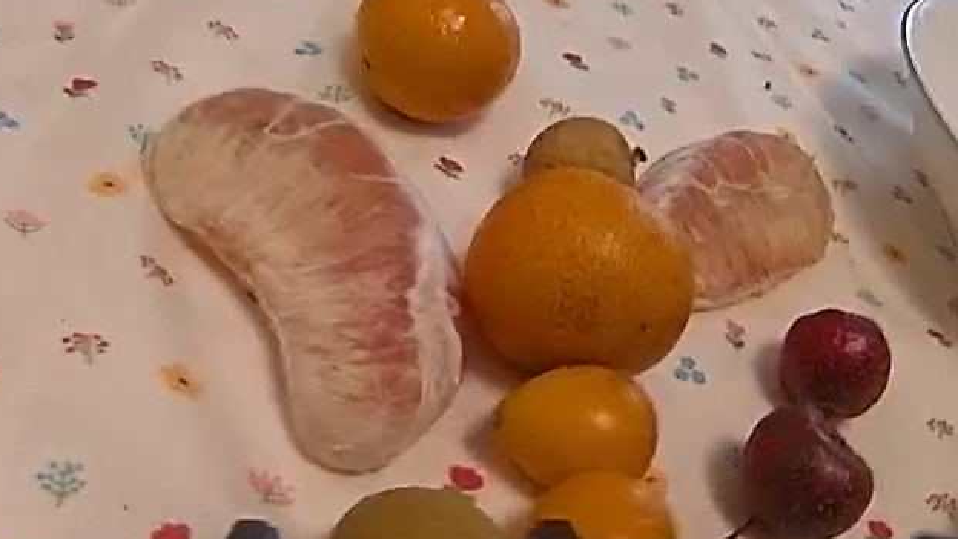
(1) In comparison with the red fruit located at 832,363, is the medium orange located at 439,43 positioned left or right in the photo?
Solution: Left
(2) Seen from the wrist camera, is moving the red fruit located at 832,363 toward the long curved peeled pomelo segment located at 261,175 a move to the right or to the left?
Solution: Left
(3) Is the width of the long curved peeled pomelo segment larger than 5.1 centimeters?
Solution: No
(4) In this photo, which way must the long curved peeled pomelo segment travel vertically to reach the medium orange located at 439,43: up or down?
Solution: Up
(5) Vertically in the frame, which direction is the red fruit located at 832,363 from the medium orange located at 439,43: down or up?
Solution: Down
